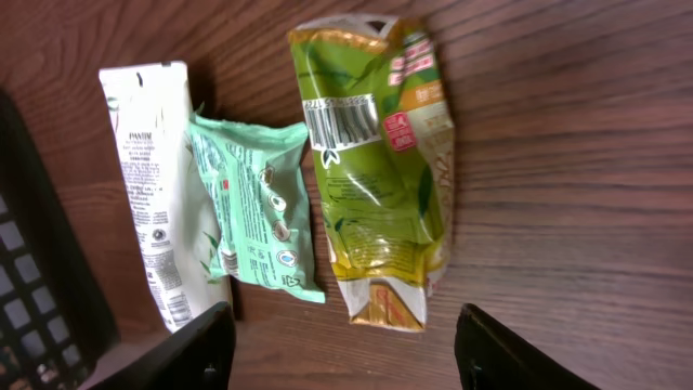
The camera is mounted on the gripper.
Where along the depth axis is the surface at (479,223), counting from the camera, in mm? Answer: about 174 mm
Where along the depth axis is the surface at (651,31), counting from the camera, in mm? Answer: about 123 mm
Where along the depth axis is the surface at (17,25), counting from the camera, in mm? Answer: about 310 mm
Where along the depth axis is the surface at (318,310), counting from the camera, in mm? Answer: about 248 mm
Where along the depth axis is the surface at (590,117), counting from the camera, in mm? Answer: about 139 mm
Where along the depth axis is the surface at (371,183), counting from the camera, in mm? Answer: about 136 mm
